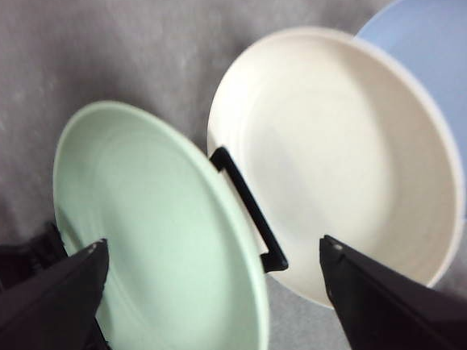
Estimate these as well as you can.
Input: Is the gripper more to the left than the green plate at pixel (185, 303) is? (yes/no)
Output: no
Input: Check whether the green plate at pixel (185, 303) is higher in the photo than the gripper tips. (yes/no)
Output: No.
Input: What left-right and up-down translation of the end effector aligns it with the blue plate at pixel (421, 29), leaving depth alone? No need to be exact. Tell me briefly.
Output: Move 17 centimetres right and 8 centimetres up.
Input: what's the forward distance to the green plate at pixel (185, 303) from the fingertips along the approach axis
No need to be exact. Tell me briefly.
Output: Something like 7 centimetres.
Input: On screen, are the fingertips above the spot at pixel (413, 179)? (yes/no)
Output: No.
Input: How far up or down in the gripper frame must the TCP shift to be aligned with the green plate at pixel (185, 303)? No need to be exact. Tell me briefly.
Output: It's 8 centimetres down in the gripper's frame.
